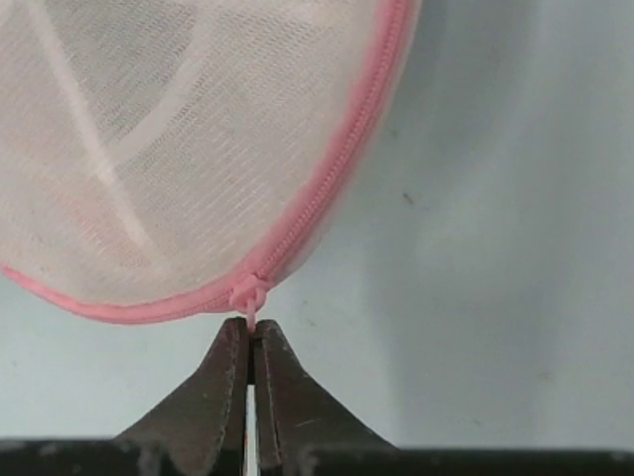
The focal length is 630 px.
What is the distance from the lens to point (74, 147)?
137mm

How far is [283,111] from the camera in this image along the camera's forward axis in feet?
0.42

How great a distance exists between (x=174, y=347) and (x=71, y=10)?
143 mm

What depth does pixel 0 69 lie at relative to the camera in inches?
5.45

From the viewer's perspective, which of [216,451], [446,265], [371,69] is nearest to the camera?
[216,451]

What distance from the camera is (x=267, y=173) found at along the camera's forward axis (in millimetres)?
130

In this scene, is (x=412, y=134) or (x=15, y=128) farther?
(x=412, y=134)

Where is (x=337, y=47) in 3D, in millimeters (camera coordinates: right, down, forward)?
(4, -37, 124)

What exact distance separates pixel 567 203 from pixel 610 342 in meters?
0.04

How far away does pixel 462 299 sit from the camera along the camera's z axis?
0.620 ft

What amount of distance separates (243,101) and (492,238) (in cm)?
9.1

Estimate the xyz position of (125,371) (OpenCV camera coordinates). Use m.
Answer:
(-0.081, 0.056, 0.255)

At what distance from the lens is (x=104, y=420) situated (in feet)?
0.86

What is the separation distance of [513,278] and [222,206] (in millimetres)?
92

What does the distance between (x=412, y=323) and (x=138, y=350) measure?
0.391 feet

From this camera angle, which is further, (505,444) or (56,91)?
(505,444)

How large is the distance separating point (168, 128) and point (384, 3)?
0.05 meters

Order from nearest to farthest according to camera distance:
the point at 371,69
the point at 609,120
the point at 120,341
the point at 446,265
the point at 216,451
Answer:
1. the point at 216,451
2. the point at 371,69
3. the point at 609,120
4. the point at 446,265
5. the point at 120,341

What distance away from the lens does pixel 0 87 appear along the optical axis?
139 millimetres

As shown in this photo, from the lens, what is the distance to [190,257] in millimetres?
136

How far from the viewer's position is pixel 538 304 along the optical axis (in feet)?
0.59

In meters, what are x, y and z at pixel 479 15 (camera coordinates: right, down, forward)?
(0.046, -0.064, 0.186)

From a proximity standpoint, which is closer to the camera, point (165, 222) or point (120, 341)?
point (165, 222)
